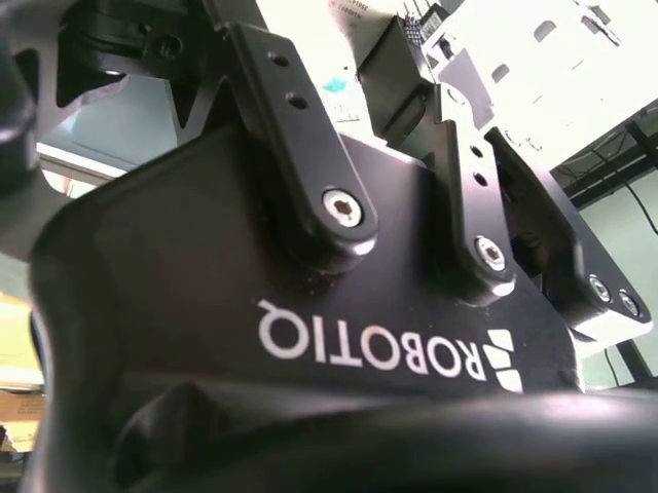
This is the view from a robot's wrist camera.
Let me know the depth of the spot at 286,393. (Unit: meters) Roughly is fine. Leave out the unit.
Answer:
0.06
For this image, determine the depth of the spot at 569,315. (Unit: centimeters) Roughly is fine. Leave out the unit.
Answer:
11
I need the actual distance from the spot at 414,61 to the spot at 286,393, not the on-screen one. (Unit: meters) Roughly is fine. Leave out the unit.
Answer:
0.12
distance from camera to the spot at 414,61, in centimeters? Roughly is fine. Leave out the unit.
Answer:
14
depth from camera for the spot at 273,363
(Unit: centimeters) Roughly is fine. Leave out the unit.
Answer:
6
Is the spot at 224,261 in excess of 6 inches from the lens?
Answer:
nope
